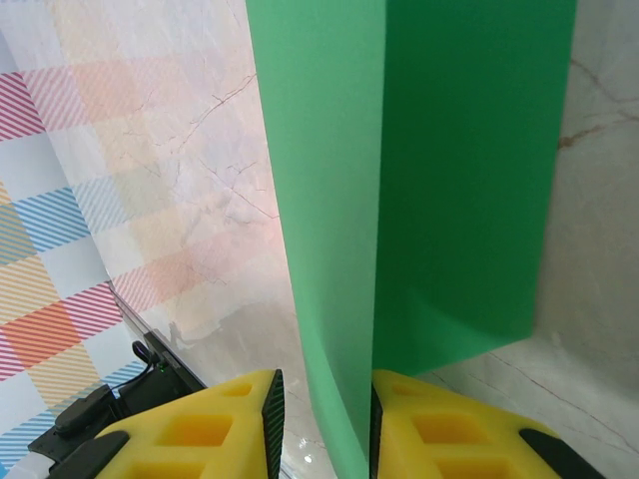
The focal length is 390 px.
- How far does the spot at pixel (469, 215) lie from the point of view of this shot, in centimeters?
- 7.4 centimeters
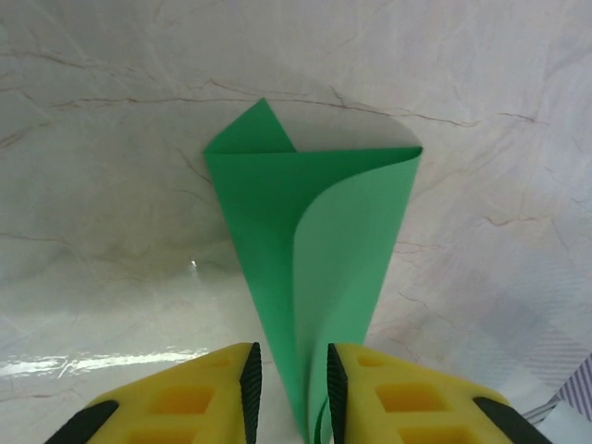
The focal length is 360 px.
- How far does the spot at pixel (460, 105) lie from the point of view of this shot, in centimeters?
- 12.2 centimeters
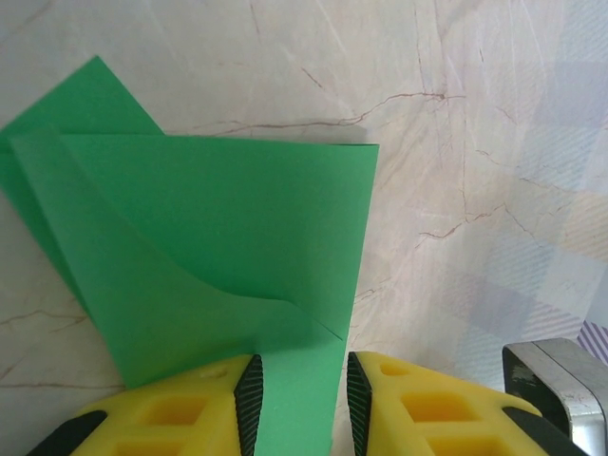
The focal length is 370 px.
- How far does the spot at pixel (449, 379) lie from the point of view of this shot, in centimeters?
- 7.2 centimeters
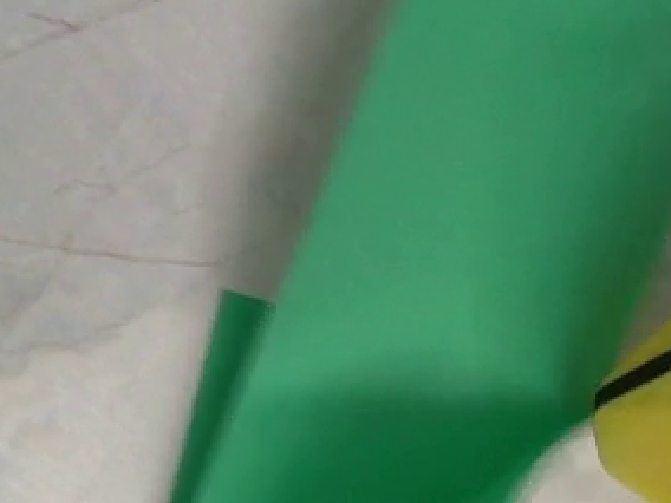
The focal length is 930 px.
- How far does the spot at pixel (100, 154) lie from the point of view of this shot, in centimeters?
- 17.2 centimeters
